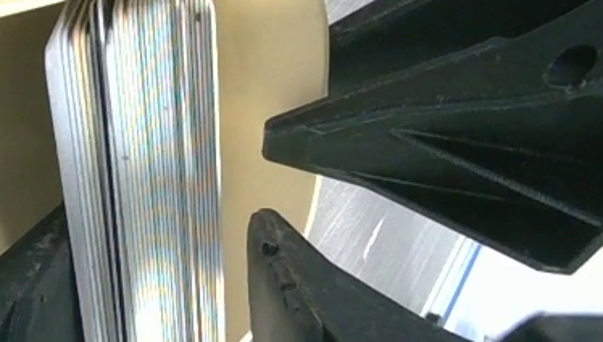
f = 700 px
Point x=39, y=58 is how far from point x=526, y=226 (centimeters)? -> ~12.0 centimeters
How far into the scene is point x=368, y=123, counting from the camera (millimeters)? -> ~165 millimeters
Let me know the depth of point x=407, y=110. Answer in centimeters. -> ~15.9 centimeters
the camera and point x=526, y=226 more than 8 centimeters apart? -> Yes
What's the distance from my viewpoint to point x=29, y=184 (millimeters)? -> ~150 millimeters
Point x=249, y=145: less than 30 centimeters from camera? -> Yes
